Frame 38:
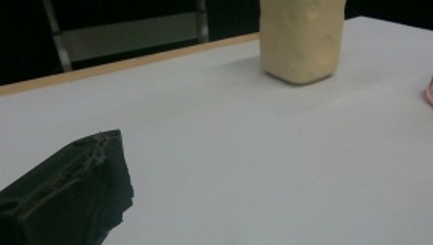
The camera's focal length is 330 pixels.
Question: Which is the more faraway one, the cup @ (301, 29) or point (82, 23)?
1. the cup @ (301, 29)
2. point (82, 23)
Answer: 2. point (82, 23)

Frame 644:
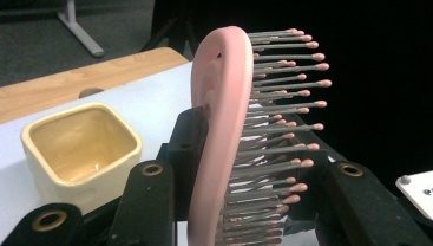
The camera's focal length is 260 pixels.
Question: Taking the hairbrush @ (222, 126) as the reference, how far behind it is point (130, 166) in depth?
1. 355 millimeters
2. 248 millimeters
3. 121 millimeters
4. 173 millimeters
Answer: 4. 173 millimeters

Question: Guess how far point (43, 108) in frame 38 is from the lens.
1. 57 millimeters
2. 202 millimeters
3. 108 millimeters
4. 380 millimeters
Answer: 4. 380 millimeters

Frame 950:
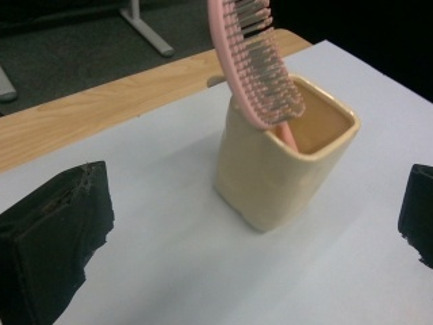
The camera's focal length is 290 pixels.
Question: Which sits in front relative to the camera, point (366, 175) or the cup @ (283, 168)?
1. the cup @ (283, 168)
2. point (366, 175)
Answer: 1. the cup @ (283, 168)

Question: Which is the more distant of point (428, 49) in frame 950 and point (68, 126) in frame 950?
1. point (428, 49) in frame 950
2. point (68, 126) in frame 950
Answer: 1. point (428, 49) in frame 950

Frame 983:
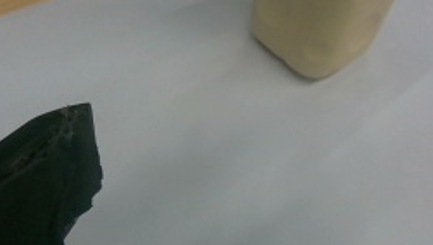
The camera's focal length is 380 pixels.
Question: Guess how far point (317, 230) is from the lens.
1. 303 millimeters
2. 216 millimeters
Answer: 2. 216 millimeters

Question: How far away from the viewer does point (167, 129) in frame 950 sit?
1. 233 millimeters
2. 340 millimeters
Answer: 2. 340 millimeters

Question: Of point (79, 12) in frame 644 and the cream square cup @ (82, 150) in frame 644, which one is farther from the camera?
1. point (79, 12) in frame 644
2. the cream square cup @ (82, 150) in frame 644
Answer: 1. point (79, 12) in frame 644

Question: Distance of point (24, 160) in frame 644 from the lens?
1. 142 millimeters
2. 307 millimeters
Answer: 2. 307 millimeters

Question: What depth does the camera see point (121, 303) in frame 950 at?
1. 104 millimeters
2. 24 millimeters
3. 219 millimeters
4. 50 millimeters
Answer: 3. 219 millimeters

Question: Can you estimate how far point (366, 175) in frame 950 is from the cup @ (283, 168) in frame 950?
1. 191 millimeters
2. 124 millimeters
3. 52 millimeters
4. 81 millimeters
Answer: 1. 191 millimeters

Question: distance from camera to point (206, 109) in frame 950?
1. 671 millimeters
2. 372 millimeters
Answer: 2. 372 millimeters

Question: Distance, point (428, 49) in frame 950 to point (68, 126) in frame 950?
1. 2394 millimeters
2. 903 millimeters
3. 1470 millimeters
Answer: 2. 903 millimeters

